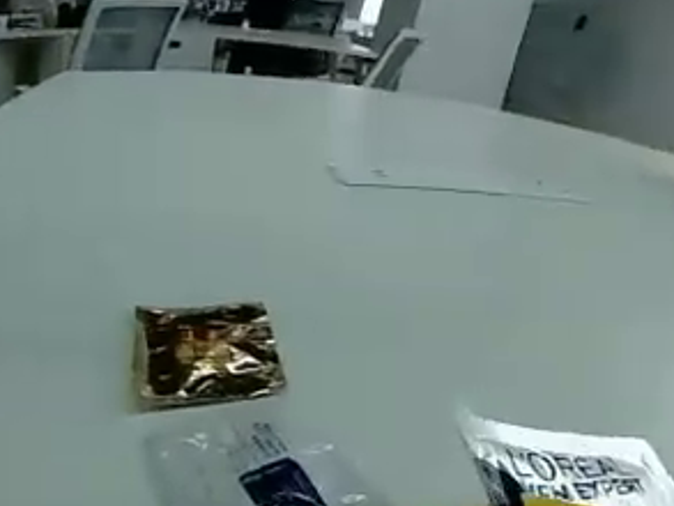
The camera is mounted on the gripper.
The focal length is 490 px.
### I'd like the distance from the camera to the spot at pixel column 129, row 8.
~133.9 centimeters

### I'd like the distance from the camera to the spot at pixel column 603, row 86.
~268.9 centimeters

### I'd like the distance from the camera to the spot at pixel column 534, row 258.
~32.7 centimeters

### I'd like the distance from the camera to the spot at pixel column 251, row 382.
~18.6 centimeters

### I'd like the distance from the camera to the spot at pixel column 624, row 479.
~13.2 centimeters

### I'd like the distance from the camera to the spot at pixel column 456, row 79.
~275.2 centimeters

